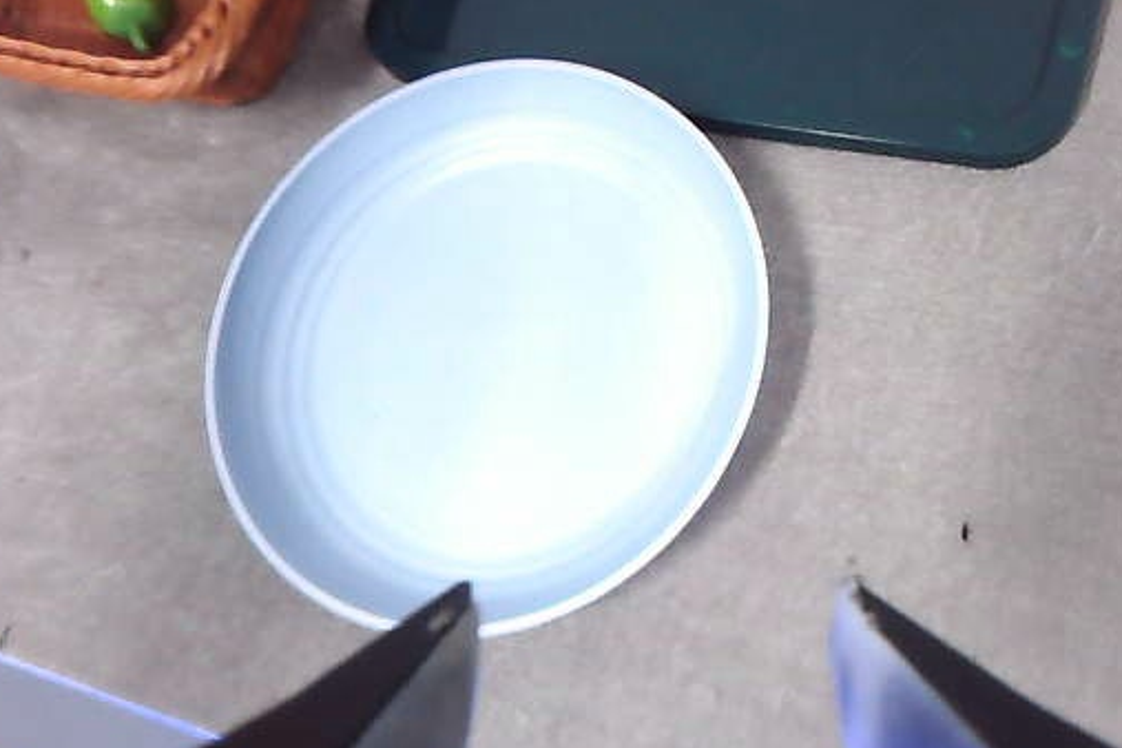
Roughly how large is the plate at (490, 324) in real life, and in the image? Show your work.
Physical span ≈ 19.6 cm
Opposite edges: (486, 65), (486, 631)
Span in pixels = 631 − 65 = 566 px
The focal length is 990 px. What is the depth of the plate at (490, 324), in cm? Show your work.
Distance = focal length × physical span ÷ span in pixels = 990 × 19.6 ÷ 566 = 34.3 cm
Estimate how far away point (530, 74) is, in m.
0.35
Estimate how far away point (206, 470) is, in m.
0.37
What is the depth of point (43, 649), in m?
0.37
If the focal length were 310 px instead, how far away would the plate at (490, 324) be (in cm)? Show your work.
Distance = focal length × physical span ÷ span in pixels = 310 × 19.6 ÷ 566 = 10.7 cm
